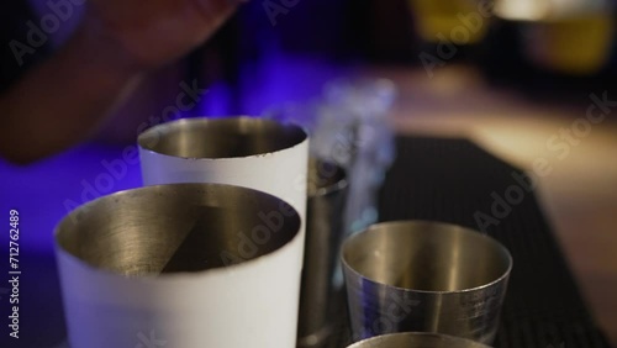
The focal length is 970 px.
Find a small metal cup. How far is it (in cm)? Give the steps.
Pixel: (425, 280)
Edge pixels: (344, 274), (506, 285)
Apparent size = √((506 - 344)² + (285 - 274)²) = 162 px
Actual size ≈ 7.8 cm
Distance from the camera = focal length × actual size / apparent size = 970 × 7.8 / 162 = 46.7 cm
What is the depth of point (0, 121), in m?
0.602
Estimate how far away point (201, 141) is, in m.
0.501
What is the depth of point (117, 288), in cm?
32.2
